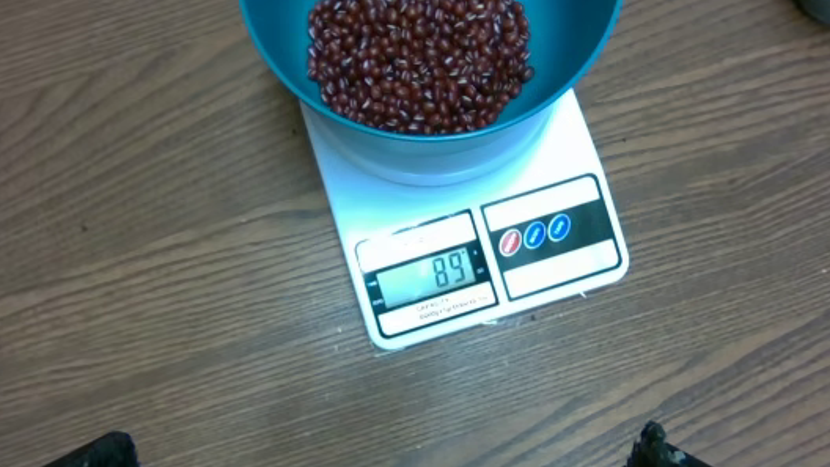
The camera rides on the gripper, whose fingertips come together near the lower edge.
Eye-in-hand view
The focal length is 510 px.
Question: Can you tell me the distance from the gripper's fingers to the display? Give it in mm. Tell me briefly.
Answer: 194 mm away.

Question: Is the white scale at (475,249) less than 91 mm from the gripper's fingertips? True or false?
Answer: false

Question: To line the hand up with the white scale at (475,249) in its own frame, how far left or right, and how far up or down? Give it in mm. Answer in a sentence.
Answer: Move the gripper 47 mm to the right and 36 mm down.

